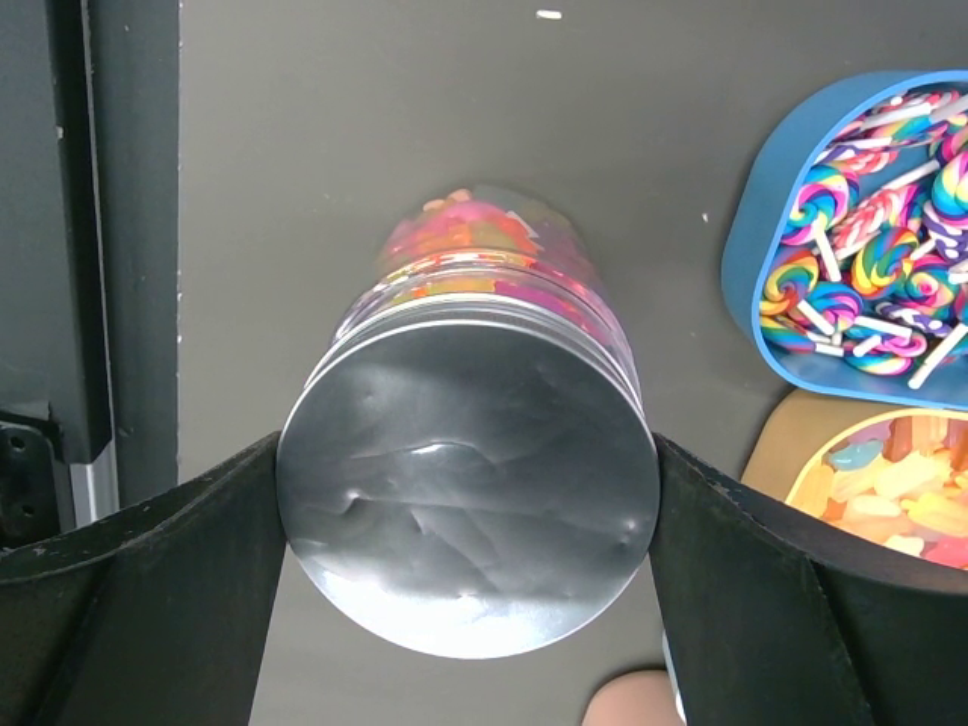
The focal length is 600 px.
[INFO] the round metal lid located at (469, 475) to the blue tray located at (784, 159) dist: 14.4 cm
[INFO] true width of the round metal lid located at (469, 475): 8.1 cm
